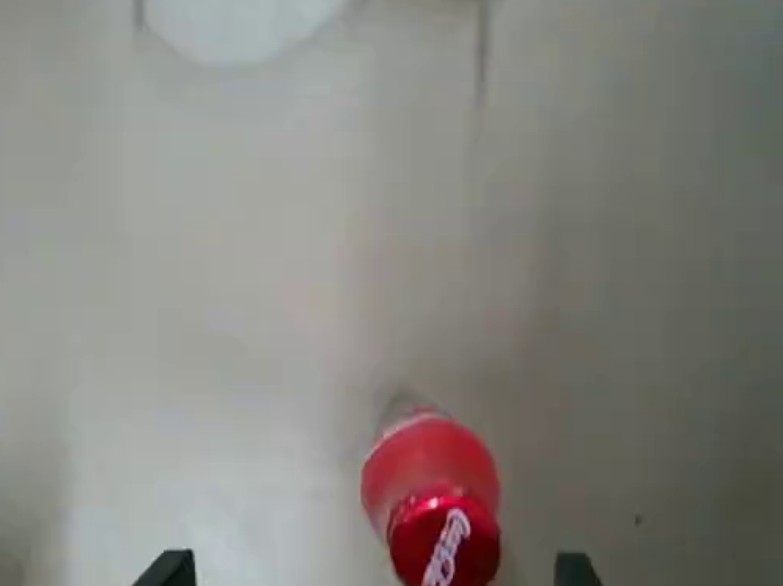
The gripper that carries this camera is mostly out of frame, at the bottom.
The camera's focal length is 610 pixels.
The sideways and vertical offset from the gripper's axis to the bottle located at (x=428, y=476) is one centimetre to the right and two centimetres up.
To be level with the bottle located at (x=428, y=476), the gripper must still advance one centimetre.
